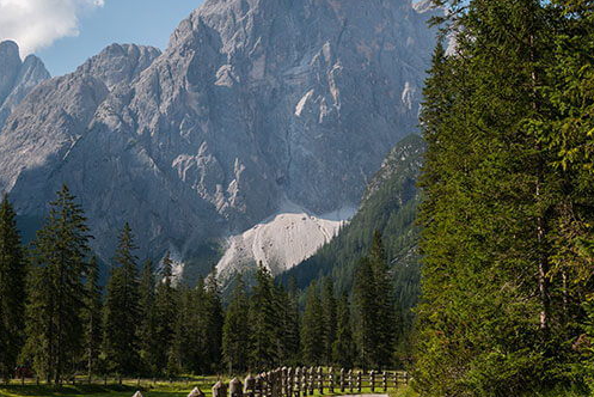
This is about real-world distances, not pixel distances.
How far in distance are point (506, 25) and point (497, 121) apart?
99.2 inches

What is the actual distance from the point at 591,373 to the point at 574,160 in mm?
4914

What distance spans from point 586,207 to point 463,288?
4445 millimetres

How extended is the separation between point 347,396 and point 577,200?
3029 cm

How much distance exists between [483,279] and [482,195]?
221 cm

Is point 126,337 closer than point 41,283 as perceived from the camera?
No

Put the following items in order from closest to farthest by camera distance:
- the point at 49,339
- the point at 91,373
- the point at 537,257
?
1. the point at 537,257
2. the point at 49,339
3. the point at 91,373

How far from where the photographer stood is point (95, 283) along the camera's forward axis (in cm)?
5827

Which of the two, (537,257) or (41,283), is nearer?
(537,257)

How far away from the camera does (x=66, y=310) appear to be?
1953 inches

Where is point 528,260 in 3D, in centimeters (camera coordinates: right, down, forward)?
(555, 152, 1403)

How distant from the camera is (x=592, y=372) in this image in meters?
9.41

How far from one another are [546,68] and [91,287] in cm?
5519

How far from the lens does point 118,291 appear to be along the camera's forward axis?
6217 centimetres

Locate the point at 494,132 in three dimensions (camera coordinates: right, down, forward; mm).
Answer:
(5023, -1699, 14954)

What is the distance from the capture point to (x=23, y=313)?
50.4m

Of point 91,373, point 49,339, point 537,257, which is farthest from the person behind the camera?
point 91,373

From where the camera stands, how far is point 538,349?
44.4 feet

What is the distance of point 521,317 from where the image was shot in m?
13.8

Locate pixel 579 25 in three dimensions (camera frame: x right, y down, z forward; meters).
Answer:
(7.16, -4.43, 15.23)

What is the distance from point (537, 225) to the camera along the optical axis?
14300mm

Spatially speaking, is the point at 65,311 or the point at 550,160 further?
the point at 65,311

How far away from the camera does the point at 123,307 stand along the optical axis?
61.4 m
